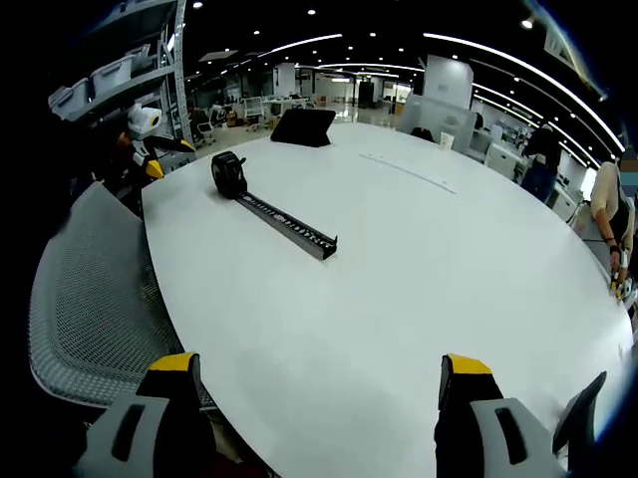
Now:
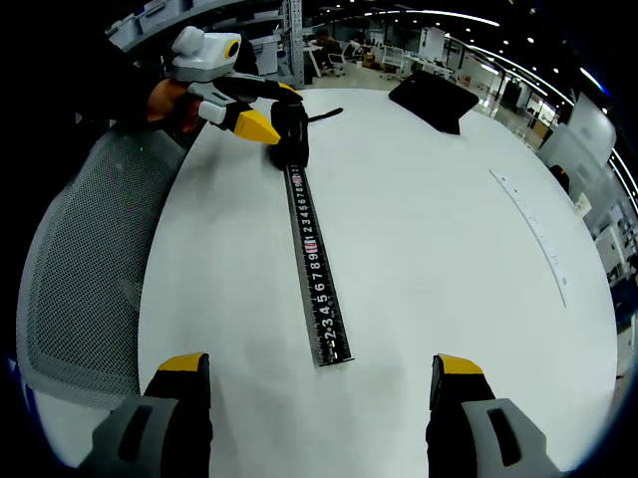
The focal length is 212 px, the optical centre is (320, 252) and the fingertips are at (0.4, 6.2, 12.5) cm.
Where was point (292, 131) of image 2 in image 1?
[231, 172]
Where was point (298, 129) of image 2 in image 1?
[237, 169]
